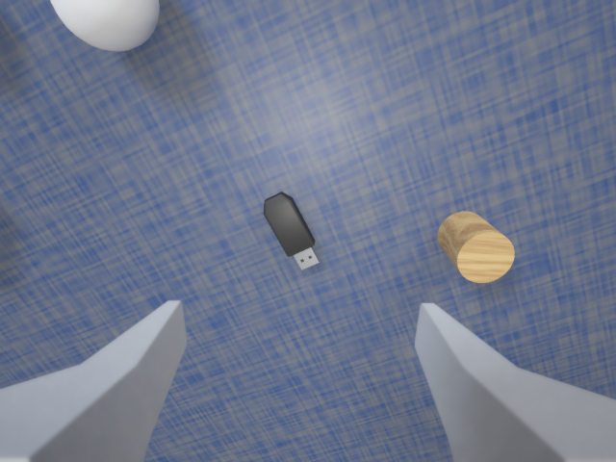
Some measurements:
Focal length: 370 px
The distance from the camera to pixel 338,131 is 0.200 m.
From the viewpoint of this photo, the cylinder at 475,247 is 0.186 m away.
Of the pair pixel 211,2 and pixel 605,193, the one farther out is pixel 605,193.
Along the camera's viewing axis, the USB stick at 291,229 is 0.212 m out.
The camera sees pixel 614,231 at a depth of 0.217 m.
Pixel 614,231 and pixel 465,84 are 0.127 m apart.
